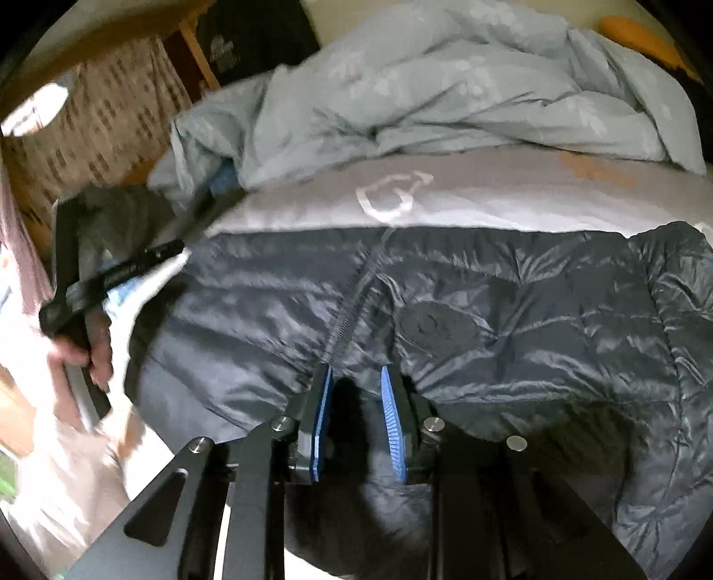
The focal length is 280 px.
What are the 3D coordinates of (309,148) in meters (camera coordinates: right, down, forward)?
(-0.087, -0.287, 0.455)

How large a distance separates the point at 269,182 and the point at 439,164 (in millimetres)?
336

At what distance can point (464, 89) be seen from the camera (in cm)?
29.9

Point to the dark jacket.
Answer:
(490, 321)

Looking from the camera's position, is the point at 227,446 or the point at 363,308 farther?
the point at 363,308

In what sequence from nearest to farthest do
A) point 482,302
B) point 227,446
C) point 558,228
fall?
1. point 227,446
2. point 482,302
3. point 558,228

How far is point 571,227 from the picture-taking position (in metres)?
0.20

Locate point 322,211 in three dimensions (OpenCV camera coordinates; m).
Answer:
(-0.048, -0.130, 0.382)

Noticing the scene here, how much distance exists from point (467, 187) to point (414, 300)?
24.2 centimetres

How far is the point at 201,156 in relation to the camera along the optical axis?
1.847 feet

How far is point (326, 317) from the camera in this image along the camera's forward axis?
0.513 feet

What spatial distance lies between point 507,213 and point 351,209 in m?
0.20

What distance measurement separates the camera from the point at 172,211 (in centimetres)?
54.1

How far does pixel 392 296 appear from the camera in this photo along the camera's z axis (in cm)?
15.1

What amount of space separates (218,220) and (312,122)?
288 millimetres

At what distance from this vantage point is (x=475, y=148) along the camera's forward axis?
374mm

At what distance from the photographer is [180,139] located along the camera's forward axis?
19.22 inches

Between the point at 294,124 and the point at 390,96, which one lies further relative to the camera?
the point at 294,124

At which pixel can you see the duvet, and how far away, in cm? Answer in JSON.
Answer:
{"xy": [445, 89], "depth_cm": 31.5}
